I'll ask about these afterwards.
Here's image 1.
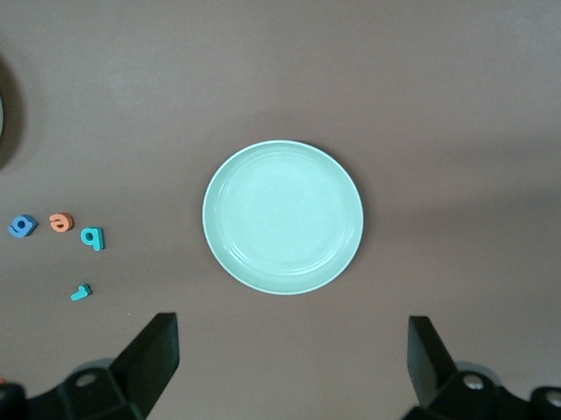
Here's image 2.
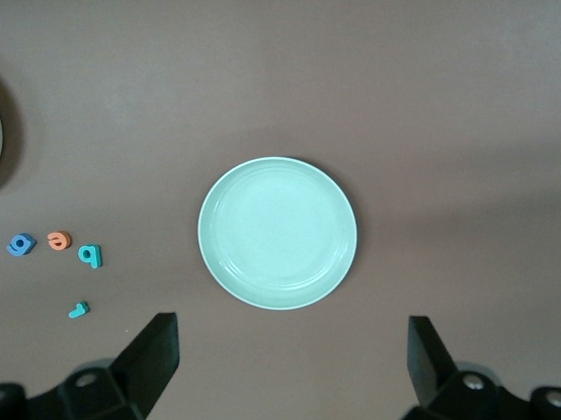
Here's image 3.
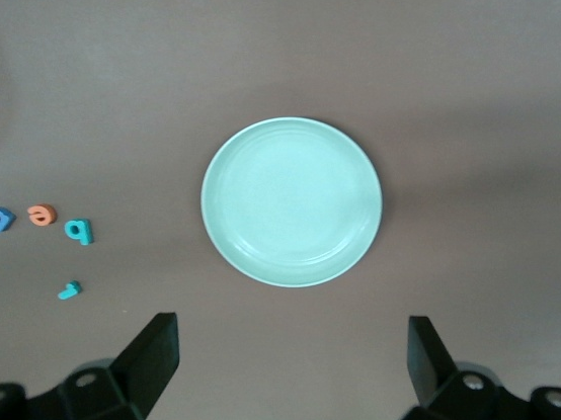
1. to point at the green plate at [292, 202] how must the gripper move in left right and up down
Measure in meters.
left by 0.022, up by 0.001
